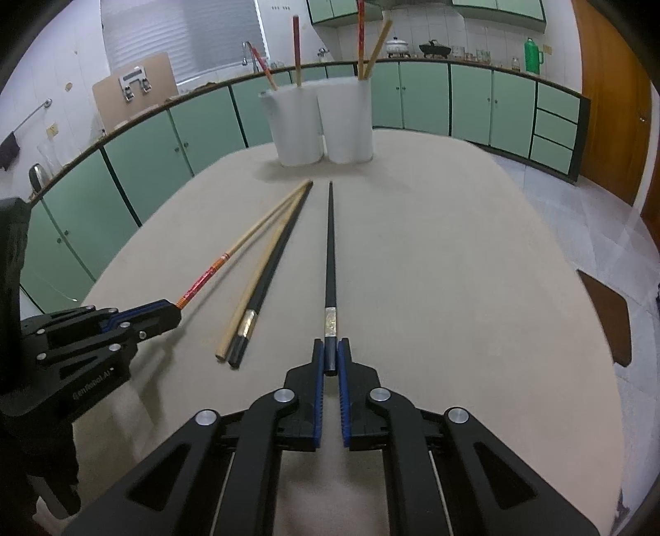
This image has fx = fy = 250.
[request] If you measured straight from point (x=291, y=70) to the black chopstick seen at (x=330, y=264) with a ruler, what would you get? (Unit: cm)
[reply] 194.4 centimetres
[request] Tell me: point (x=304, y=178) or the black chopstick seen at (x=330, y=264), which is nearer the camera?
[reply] the black chopstick seen at (x=330, y=264)
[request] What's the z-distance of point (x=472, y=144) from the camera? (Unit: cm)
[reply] 165.0 centimetres
